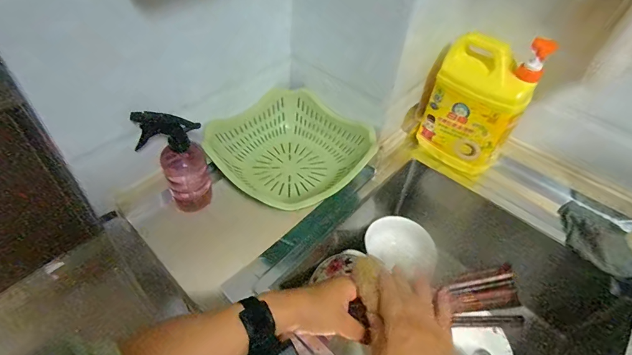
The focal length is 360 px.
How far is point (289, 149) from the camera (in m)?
0.620
